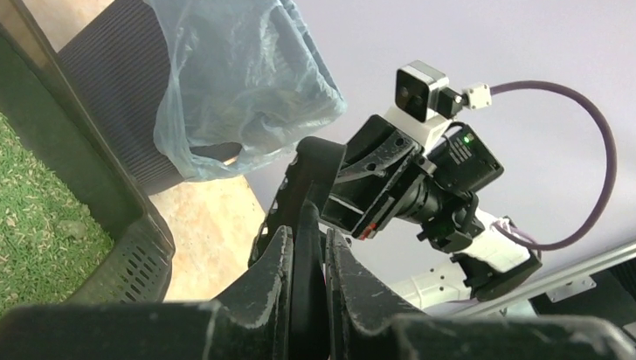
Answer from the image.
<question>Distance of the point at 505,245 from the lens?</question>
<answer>0.557 m</answer>
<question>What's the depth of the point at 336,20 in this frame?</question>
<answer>0.885 m</answer>
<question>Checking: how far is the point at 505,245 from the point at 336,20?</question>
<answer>0.618 m</answer>
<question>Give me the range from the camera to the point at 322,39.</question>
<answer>0.898 m</answer>
